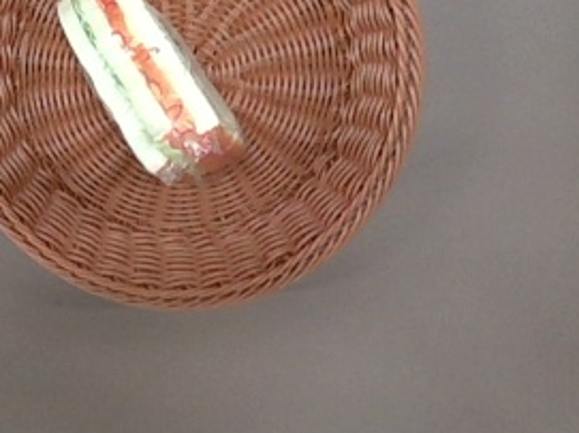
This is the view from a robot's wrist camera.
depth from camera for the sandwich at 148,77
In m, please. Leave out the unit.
0.450
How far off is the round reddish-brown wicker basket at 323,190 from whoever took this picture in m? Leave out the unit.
0.558
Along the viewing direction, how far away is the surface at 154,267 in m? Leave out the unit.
0.550
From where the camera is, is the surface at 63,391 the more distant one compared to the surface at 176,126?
yep
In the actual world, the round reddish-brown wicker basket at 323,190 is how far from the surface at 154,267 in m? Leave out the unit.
0.123
